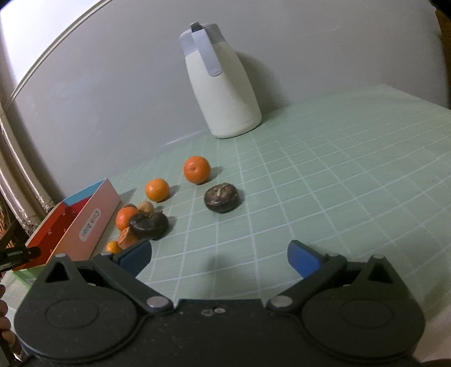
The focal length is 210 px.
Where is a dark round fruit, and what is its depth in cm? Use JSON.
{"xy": [221, 198], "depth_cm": 23.7}
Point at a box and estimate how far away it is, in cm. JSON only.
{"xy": [74, 226], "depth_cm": 26.1}
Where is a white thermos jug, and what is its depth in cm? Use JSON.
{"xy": [223, 89], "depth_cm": 39.1}
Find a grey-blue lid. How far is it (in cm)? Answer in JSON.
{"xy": [212, 30], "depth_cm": 33.9}
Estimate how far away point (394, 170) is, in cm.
17.7
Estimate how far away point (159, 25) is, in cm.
41.5
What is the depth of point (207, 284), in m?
0.167
